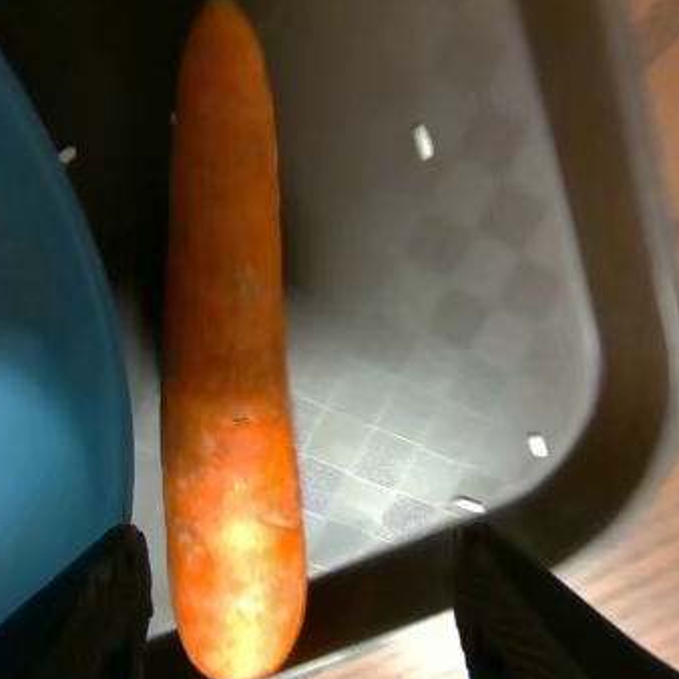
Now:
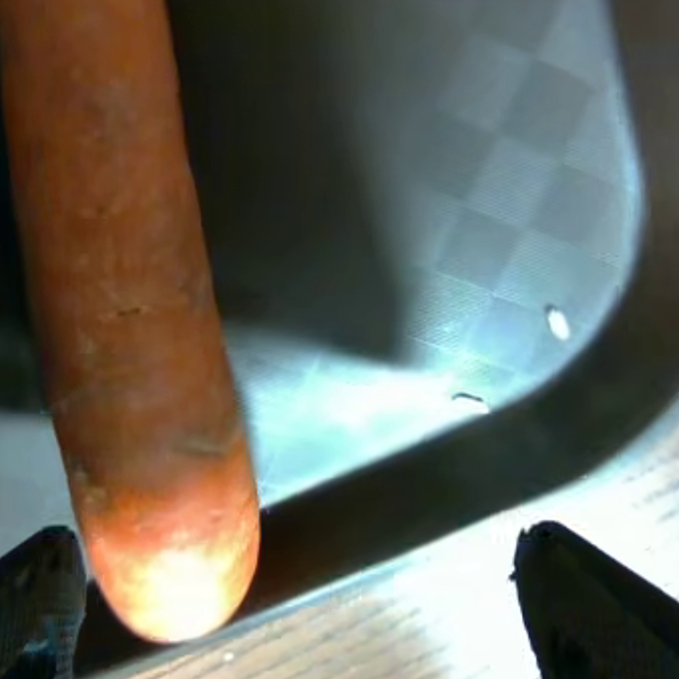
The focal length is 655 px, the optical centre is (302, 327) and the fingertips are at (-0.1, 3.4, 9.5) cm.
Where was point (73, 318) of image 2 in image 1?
[200, 420]
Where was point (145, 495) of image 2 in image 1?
[234, 554]
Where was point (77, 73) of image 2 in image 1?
[224, 259]
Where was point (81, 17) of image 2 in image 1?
[231, 226]
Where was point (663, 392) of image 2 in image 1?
[616, 502]
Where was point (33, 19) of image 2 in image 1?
[200, 225]
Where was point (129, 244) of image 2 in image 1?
[246, 371]
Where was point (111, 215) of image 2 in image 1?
[237, 352]
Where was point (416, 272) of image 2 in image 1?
[432, 401]
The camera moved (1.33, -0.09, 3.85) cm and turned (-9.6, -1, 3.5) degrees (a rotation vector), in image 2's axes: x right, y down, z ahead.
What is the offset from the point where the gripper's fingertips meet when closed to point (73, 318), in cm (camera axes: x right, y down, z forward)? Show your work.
Match in image 1: (200, 420)
Lens distortion: small
Without the rotation = (200, 420) rotated by (9.6, 1, -3.5) degrees = (215, 315)
Parallax in x = 215 − 73 = 142 px
Pixels from centre = 215 − 302 = -87 px
Depth = (focal length × move right − pixels from centre × move ahead) ÷ parallax = (655 × 1.33 − (-87) × 3.85) ÷ 142 = (871.15 − (-334.95)) ÷ 142 = 1206.1 ÷ 142 = 8.5 cm
Right of the camera = (x − centre x) × depth ÷ focal length = (73 − 302) × 8.5 ÷ 655 = -3.0 cm
Down from the camera = (y − centre y) × depth ÷ focal length = (318 − 327) × 8.5 ÷ 655 = -0.1 cm
From the fingertips = (right, down, depth) − fingertips = (-3.0, -0.1, 8.5) − (-0.1, 3.4, 9.5) = (-2.9, -3.5, -1.0) cm
Between the fingers? no
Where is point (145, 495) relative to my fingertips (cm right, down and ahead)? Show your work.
Match in image 1: (234, 554)
Lens distortion: small
Without the rotation = (234, 554) rotated by (9.6, 1, -3.5) degrees = (258, 440)
Parallax in x = 258 − 145 = 113 px
Pixels from centre = 258 − 302 = -44 px
Depth = (focal length × move right − pixels from centre × move ahead) ÷ parallax = (655 × 1.33 − (-44) × 3.85) ÷ 113 = (871.15 − (-169.4)) ÷ 113 = 1040.55 ÷ 113 = 9.2 cm
Right of the camera = (x − centre x) × depth ÷ focal length = (145 − 302) × 9.2 ÷ 655 = -2.2 cm
Down from the camera = (y − centre y) × depth ÷ focal length = (495 − 327) × 9.2 ÷ 655 = 2.4 cm
From the fingertips = (right, down, depth) − fingertips = (-2.2, 2.4, 9.2) − (-0.1, 3.4, 9.5) = (-2.1, -1.0, -0.3) cm
Between the fingers? maybe
